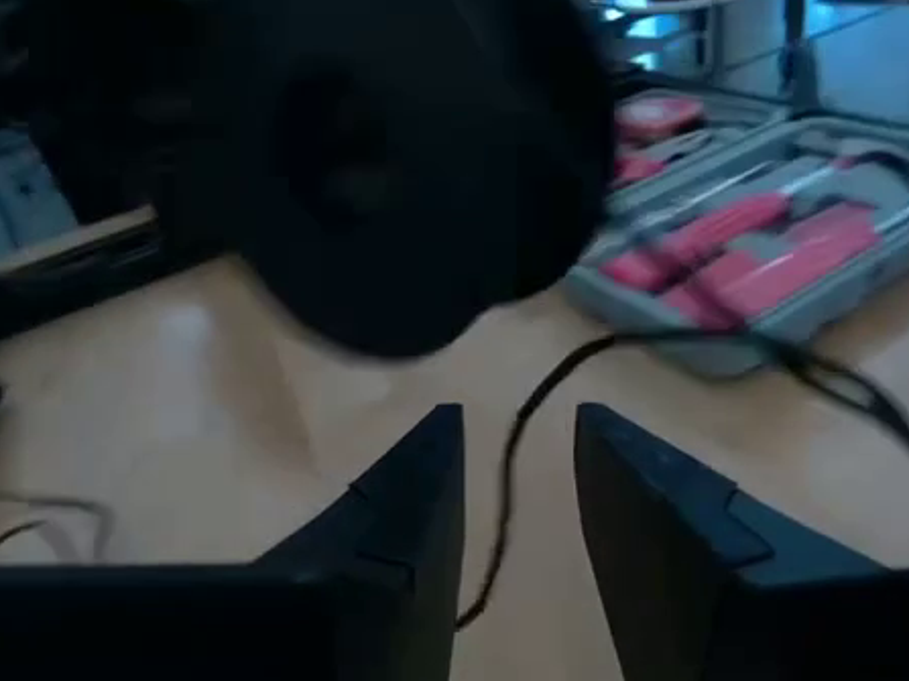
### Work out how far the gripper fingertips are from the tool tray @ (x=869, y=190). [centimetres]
28.8 centimeters

